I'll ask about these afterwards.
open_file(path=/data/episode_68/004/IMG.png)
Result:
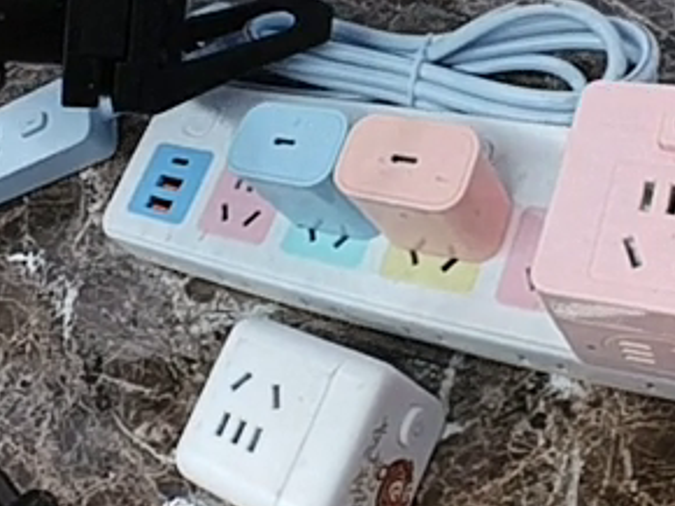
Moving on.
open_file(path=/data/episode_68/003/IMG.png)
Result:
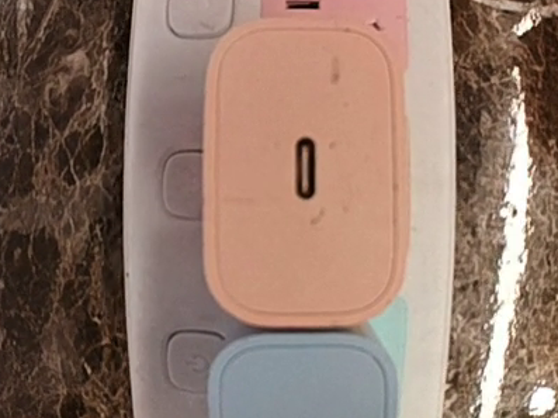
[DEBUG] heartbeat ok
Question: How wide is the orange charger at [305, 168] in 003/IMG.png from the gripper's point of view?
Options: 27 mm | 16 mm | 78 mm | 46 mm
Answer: 27 mm

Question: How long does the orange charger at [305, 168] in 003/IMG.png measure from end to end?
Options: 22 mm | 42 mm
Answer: 42 mm

